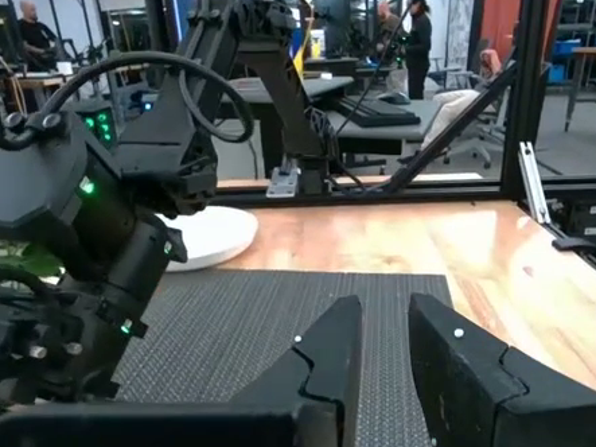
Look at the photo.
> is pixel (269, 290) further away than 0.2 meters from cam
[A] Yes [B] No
[A]
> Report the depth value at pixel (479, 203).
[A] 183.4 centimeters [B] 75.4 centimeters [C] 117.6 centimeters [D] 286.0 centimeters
[B]
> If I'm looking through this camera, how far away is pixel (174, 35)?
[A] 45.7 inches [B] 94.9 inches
[A]
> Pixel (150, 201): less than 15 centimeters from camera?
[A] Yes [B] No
[B]
